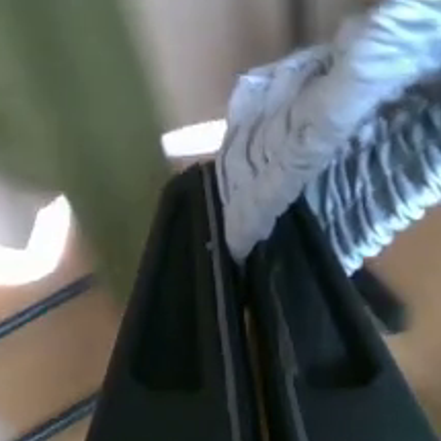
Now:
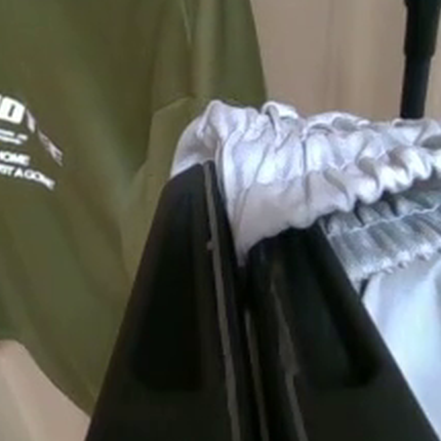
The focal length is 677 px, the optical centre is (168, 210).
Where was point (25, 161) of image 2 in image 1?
out of view
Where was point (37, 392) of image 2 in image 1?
out of view
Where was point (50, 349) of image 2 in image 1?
out of view
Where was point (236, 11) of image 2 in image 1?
out of view
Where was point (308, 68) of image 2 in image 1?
out of view
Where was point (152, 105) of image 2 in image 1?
out of view
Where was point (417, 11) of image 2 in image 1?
out of view
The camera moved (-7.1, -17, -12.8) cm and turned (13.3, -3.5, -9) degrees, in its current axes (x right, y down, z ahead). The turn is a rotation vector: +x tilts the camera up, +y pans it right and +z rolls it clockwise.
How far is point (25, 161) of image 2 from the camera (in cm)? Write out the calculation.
Same point in image 1: out of view, so can't triangulate
Depth ≈ 49.7 cm
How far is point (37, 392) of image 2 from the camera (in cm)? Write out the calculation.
Same point in image 1: out of view, so can't triangulate
Depth ≈ 95.5 cm
